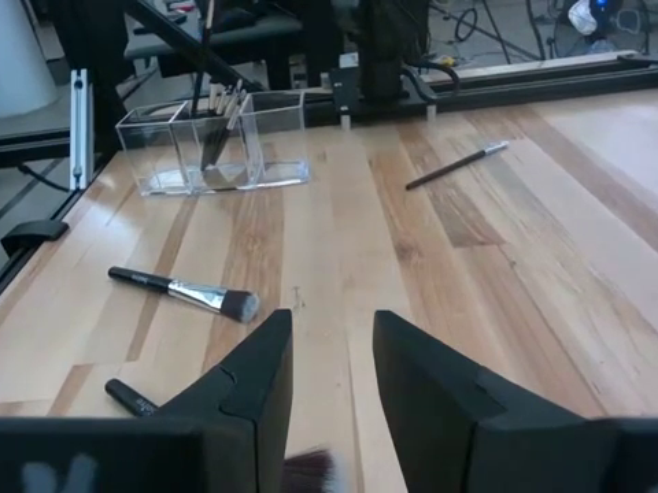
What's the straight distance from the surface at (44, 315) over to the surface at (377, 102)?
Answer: About 43.5cm.
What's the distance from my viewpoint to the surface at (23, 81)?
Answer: About 327.6cm.
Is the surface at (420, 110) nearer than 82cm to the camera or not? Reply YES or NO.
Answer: YES.
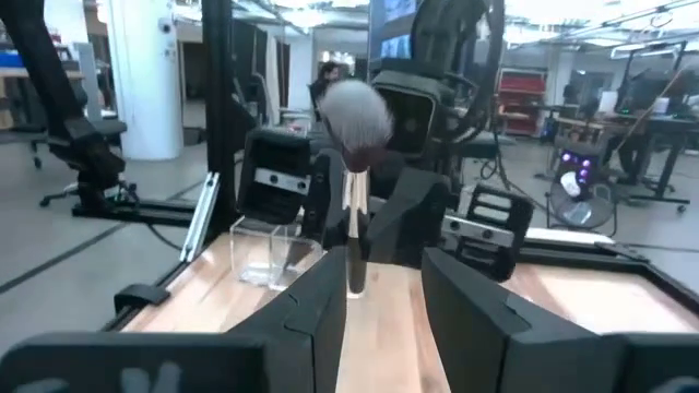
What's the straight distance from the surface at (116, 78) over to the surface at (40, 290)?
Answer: About 266.1cm.
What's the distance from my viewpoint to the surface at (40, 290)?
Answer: About 172.8cm.
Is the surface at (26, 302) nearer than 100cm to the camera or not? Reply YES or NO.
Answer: NO.
